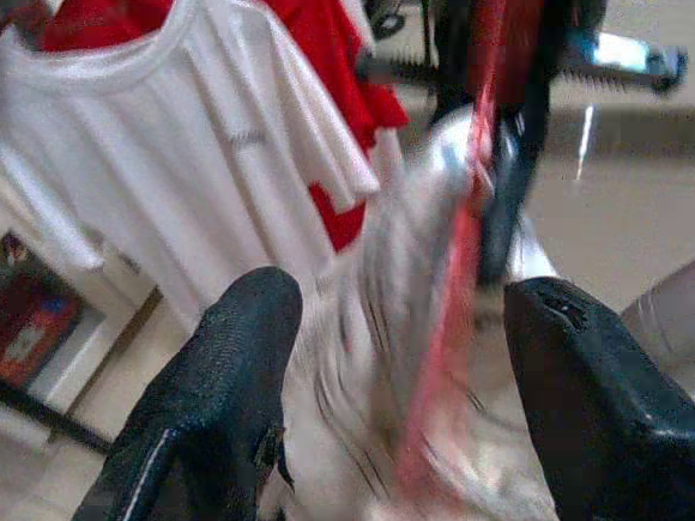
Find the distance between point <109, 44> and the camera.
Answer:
530 millimetres
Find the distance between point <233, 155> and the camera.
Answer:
633 millimetres
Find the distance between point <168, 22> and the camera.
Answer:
515 millimetres
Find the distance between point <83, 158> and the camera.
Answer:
576 millimetres
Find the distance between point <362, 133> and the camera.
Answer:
745 millimetres
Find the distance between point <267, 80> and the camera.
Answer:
587 millimetres
